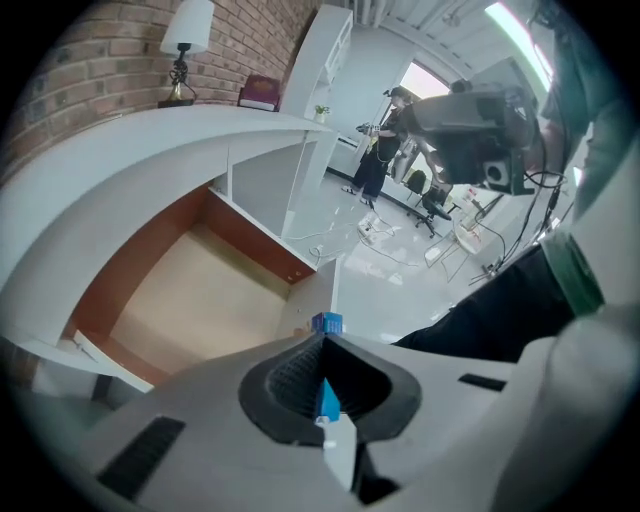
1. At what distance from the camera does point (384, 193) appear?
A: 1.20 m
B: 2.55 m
B
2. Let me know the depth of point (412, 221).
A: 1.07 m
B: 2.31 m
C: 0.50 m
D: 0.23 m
B
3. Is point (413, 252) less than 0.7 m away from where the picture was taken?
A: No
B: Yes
A
